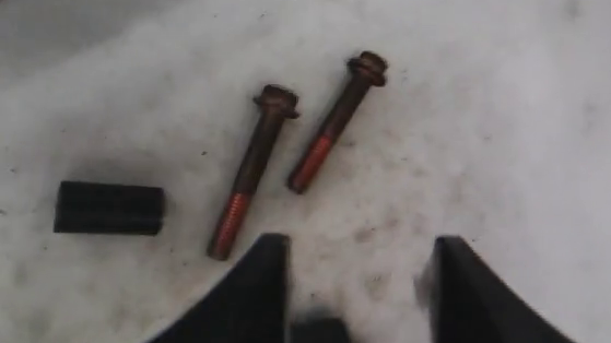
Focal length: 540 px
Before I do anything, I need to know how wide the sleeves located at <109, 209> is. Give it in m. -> 0.017
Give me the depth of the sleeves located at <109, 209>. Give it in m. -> 0.179
